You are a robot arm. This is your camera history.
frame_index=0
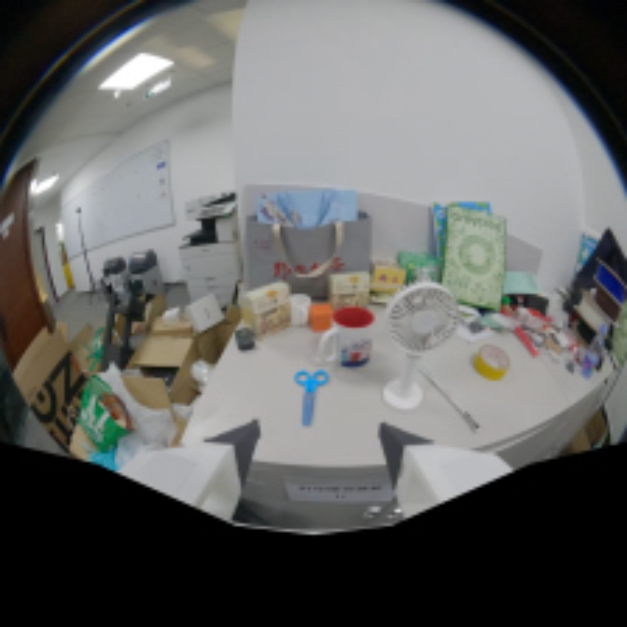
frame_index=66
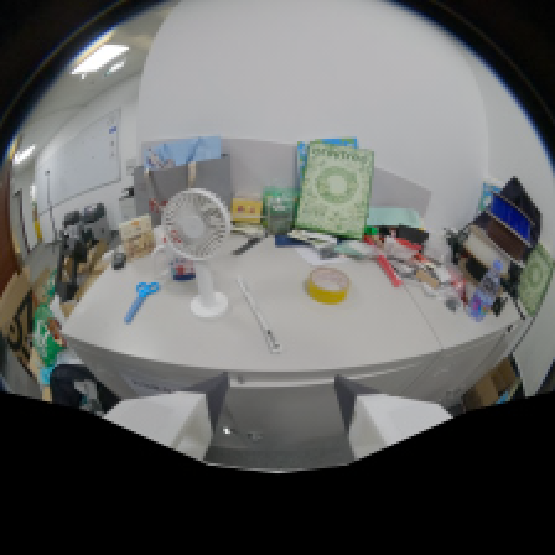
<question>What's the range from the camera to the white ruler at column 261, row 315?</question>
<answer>Close to 0.373m.</answer>
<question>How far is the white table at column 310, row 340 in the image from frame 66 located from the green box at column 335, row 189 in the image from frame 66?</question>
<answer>Around 0.461m.</answer>
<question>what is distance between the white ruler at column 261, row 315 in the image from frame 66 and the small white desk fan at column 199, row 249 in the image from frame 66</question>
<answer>roughly 0.155m</answer>
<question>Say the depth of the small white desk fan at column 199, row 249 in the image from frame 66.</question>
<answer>Somewhere near 0.314m.</answer>
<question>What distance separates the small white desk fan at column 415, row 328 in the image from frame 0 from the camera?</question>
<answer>That's 0.316m.</answer>
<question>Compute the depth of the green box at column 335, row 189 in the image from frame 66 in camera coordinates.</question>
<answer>It's 0.591m away.</answer>
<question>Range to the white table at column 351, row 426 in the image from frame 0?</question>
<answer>0.358m, roughly.</answer>
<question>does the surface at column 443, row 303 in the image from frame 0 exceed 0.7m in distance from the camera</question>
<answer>Nope</answer>
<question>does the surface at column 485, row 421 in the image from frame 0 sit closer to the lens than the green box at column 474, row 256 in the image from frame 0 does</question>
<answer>Yep</answer>
